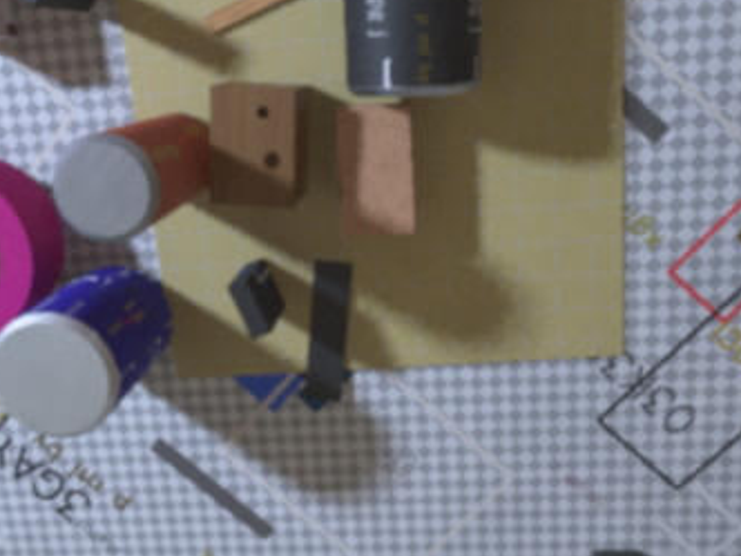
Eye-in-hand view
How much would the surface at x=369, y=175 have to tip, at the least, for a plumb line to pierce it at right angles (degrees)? 0
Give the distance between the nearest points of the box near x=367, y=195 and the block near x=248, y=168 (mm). 18
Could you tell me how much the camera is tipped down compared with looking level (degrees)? 74
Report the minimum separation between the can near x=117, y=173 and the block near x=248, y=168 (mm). 5
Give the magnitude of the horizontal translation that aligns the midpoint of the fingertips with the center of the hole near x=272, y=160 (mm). 64
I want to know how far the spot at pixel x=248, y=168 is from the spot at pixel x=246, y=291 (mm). 72
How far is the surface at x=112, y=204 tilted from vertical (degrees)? 90
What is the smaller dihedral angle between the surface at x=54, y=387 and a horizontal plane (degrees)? 0
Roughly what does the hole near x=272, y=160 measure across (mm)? 10
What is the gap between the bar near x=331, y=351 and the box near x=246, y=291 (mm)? 16
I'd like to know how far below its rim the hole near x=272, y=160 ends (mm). 6
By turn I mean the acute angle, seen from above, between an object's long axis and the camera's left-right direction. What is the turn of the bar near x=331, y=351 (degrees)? 85
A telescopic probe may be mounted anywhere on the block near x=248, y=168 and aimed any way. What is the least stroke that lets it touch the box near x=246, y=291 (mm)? 43
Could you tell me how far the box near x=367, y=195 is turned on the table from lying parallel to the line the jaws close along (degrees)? 85
